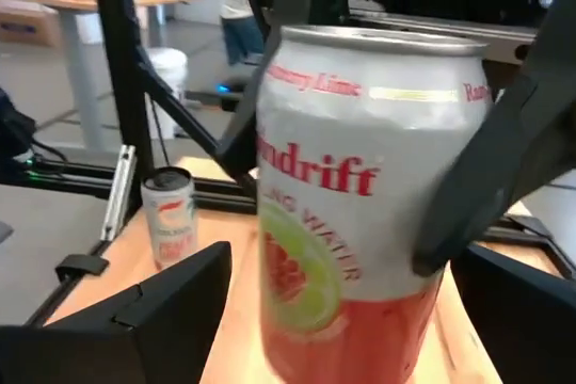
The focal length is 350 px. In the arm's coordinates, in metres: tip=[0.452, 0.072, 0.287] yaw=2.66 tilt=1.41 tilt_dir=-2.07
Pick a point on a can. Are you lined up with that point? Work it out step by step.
Can: pixel (337, 213)
Where the gripper would land if lowered vertically: below the picture
Error right in the picture ~ -0.007 m
Error up in the picture ~ -0.016 m, ignoring height (the point only appears above the landing spot because of the viewpoint)
Picture right, in the arm's axes = (cos(yaw), sin(yaw)) = (cos(2.66), sin(2.66)) = (-0.886, 0.463)
Picture up, in the arm's axes = (-sin(yaw), cos(yaw)) = (-0.463, -0.886)
Move = error right * picture right + error up * picture up = -0.007 * (-0.886, 0.463) + (-0.016) * (-0.463, -0.886) = (0.014, 0.011) m
New position = tip + move = (0.452, 0.072) + (0.014, 0.011) = (0.466, 0.083) m
Length of the move = sqrt(0.014**2 + 0.011**2) = 0.018 m
Lined up (within 0.02 m)? 0.018 < 0.02, so yes
